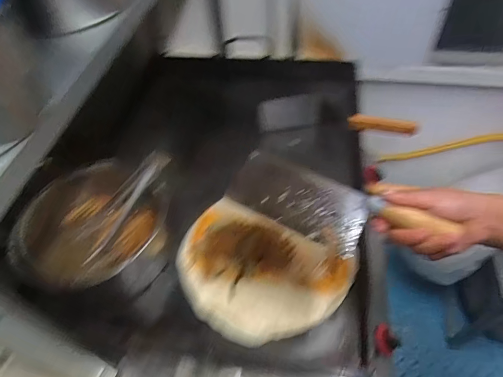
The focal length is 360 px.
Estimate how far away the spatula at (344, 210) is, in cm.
40.4
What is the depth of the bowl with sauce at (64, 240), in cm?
53.8
